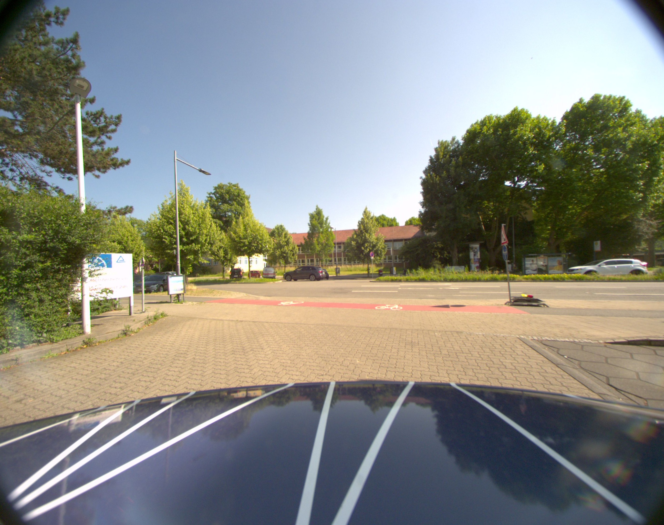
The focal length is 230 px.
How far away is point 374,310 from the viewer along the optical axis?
28.7 ft

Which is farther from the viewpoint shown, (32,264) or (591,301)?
(591,301)

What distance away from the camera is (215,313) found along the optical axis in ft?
28.9

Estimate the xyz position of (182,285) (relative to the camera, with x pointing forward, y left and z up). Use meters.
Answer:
(11.27, 7.28, -1.00)

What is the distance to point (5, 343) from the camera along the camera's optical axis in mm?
4179

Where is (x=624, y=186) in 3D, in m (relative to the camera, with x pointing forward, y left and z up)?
(26.12, -32.65, 8.83)

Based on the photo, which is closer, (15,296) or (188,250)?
(15,296)

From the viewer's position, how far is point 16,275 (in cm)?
409

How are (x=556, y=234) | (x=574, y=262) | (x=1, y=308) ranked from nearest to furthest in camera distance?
(x=1, y=308) < (x=574, y=262) < (x=556, y=234)

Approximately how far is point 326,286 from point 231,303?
30.9 ft

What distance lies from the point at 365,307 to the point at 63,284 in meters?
8.45

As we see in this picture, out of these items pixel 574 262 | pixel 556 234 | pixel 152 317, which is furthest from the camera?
pixel 556 234

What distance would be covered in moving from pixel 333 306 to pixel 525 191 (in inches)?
1392

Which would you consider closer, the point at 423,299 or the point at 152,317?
the point at 152,317

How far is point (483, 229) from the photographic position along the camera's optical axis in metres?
36.3

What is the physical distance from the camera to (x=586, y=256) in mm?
31227

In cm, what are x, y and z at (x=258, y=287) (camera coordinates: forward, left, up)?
(2074, 666, -202)

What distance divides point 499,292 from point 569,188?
22499 millimetres

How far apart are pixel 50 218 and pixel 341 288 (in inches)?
584

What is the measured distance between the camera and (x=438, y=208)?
31.2 metres

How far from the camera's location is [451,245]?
34147 millimetres

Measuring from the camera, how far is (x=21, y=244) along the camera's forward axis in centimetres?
407

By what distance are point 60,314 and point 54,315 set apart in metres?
0.23
